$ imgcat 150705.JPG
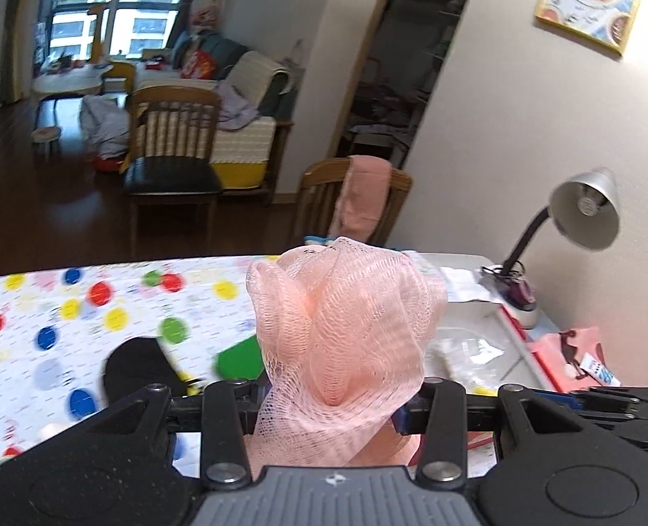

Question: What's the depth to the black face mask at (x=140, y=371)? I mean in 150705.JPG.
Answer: approx. 16.0 inches

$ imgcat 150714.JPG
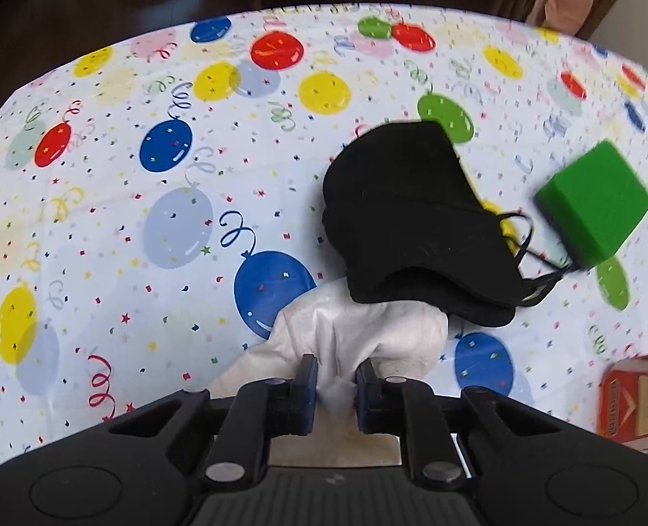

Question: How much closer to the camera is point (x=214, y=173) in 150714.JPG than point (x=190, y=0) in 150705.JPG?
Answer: 124.9 inches

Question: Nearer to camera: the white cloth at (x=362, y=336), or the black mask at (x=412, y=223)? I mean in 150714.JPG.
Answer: the white cloth

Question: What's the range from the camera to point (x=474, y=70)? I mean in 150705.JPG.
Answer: approx. 38.8 inches

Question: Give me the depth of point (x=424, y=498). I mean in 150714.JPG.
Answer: approx. 2.0 inches

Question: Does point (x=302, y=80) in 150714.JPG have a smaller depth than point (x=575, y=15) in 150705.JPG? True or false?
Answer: true

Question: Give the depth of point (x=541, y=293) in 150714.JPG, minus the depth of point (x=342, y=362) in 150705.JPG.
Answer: 4.1 inches

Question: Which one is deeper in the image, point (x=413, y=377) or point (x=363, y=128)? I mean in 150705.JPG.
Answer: point (x=363, y=128)

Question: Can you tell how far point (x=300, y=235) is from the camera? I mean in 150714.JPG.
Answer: approx. 8.3 inches

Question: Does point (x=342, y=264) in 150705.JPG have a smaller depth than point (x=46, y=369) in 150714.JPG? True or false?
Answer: true

